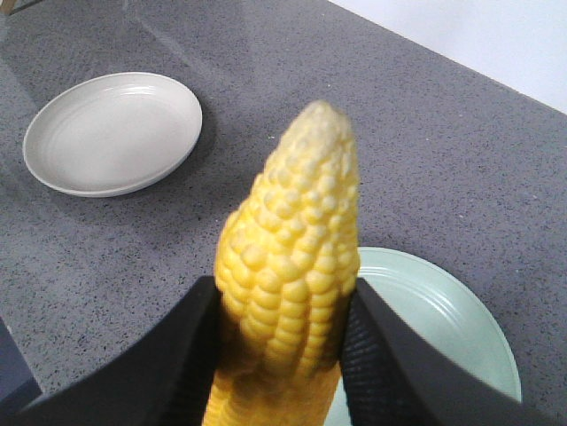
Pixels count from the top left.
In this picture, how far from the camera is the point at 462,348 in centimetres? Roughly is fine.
35 cm
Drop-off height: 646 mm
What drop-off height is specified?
The specified drop-off height is 646 mm.
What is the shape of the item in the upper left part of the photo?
It is round.
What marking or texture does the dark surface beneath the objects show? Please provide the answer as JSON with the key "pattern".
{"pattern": "speckled"}
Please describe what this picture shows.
A gripper with black fingers holds a yellow corn cob above a dark speckled surface on which a pale green plate and an off-white plate rest.
